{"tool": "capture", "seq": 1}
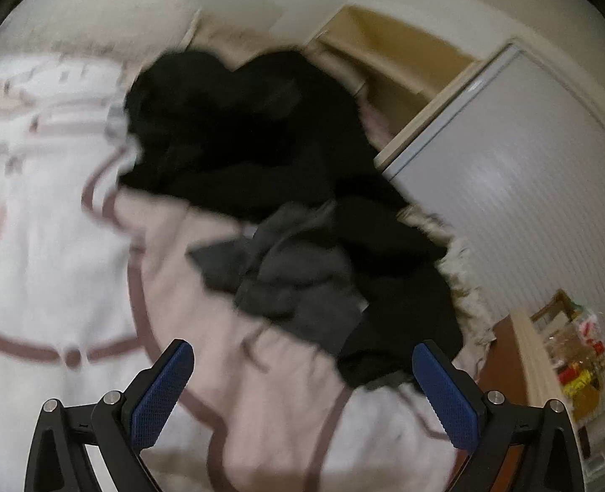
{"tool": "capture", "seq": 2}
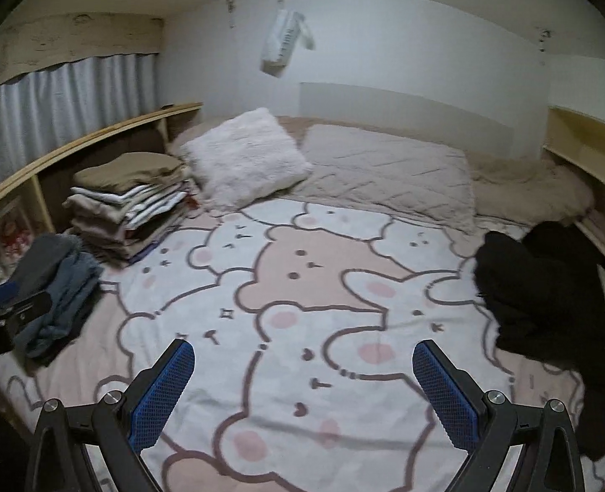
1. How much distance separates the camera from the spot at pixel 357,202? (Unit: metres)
0.839
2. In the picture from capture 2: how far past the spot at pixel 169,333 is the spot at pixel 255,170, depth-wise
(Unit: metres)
0.395
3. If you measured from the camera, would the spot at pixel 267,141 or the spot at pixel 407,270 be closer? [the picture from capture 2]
spot at pixel 407,270
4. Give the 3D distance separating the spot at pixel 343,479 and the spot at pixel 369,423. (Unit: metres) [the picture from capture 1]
0.056
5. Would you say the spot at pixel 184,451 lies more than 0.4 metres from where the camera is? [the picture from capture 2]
no
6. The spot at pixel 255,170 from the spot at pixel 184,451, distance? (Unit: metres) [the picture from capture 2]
0.764
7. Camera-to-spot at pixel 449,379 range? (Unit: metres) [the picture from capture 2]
0.074
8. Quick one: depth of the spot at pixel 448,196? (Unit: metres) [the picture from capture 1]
0.591
